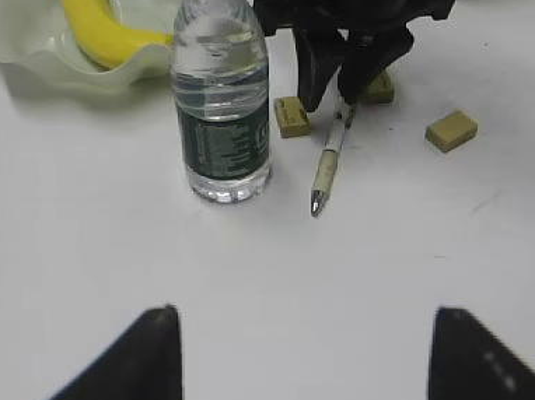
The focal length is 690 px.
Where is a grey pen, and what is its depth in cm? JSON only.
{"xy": [342, 120], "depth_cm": 51.1}
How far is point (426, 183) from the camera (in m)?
0.472
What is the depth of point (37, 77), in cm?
53.8
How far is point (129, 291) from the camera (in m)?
0.409
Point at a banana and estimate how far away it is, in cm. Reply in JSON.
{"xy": [109, 42], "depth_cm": 52.3}
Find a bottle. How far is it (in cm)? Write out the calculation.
Location: (219, 67)
Edges: (171, 71), (268, 69)
Size in the image = √((268 − 171)² + (71 − 69)²) = 97 px
Real size ≈ 5.4 cm
Depth = focal length × real size / size in the image = 690 × 5.4 / 97 = 38.4 cm
